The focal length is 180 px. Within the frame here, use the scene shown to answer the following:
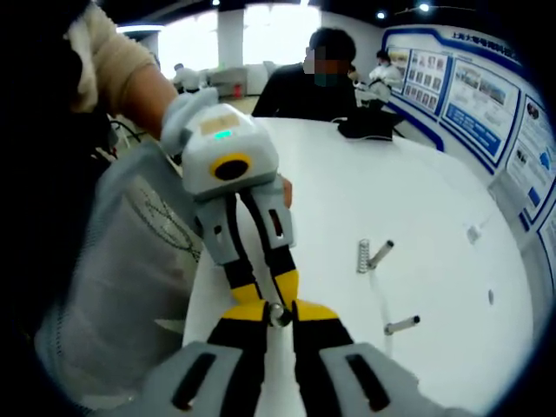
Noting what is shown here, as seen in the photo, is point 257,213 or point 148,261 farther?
point 148,261

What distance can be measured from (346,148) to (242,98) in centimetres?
446.0

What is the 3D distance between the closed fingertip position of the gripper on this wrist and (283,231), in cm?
5.6

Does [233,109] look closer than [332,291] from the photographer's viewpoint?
Yes

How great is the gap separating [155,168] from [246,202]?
0.464 feet

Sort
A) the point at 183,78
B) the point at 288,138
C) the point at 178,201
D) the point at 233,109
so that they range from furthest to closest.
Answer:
the point at 183,78
the point at 288,138
the point at 178,201
the point at 233,109

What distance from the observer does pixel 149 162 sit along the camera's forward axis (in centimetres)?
18.5

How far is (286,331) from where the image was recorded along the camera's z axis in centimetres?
17.7

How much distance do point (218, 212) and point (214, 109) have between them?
3.35 inches

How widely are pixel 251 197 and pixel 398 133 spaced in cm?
390.3

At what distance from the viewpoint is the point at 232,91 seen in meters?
3.637

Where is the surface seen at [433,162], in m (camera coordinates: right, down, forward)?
(0.589, -0.201, 0.502)

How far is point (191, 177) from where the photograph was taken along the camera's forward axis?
4.41 inches

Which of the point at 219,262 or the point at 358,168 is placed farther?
the point at 358,168

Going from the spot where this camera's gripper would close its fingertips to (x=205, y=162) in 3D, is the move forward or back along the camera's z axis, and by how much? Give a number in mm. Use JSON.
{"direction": "back", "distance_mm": 24}

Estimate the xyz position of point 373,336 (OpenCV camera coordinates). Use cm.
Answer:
(11.5, 15.1, 16.7)

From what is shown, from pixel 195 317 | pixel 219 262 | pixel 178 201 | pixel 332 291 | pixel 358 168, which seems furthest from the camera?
pixel 358 168

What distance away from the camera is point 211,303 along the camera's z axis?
7.62 inches

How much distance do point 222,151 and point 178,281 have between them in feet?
0.958

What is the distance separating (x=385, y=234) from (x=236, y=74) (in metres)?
4.699

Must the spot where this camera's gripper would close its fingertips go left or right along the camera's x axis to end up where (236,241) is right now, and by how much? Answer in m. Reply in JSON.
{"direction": "left", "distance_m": 0.042}

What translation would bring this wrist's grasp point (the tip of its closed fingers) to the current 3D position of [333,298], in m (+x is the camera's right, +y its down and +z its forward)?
(0.062, 0.043, 0.080)

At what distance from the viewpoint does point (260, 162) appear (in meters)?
0.123

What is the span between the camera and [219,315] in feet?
0.606

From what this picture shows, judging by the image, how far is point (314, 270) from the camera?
23.1 centimetres

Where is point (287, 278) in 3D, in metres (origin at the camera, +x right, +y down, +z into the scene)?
(0.005, 0.053, 0.147)

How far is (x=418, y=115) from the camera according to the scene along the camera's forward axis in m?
2.098
